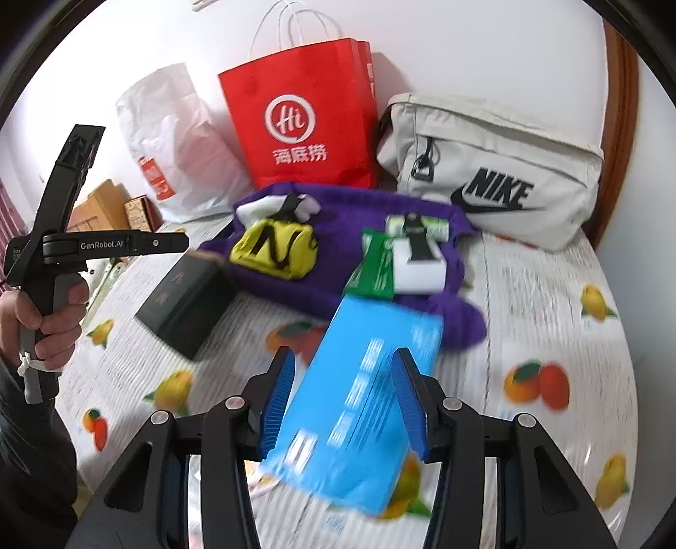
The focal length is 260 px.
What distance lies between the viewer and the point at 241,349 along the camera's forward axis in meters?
0.267

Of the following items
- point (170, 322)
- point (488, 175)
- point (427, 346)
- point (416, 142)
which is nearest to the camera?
point (427, 346)

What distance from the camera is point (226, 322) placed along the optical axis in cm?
29.3

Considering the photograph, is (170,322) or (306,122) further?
(306,122)

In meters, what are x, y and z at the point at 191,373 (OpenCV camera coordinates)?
(-0.175, 0.100, 0.251)

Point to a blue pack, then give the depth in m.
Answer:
(368, 380), 0.167 m

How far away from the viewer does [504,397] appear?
0.624 feet

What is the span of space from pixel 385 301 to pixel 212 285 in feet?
0.641

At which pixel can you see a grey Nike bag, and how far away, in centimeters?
(494, 169), 26.9 centimeters

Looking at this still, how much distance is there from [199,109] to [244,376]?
45.6cm

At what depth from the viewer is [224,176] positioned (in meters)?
0.423

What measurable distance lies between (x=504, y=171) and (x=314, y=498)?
0.409 metres

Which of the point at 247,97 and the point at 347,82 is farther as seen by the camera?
the point at 247,97

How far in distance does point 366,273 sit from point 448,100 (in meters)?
0.256

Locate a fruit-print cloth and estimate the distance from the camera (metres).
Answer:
(549, 317), 0.233 metres

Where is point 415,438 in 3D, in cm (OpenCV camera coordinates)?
(2.4, 5.0, 7.3)

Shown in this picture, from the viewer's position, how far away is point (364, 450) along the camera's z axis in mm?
137

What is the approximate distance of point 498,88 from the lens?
295 millimetres

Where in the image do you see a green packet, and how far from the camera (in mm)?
(376, 270), 293 mm

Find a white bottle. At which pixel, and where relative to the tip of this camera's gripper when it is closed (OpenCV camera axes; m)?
[421, 270], offset (0.072, -0.052, 0.108)

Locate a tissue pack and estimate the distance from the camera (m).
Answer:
(435, 224), 0.288 m

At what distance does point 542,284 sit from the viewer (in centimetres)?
26.4

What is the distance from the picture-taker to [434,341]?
182 millimetres
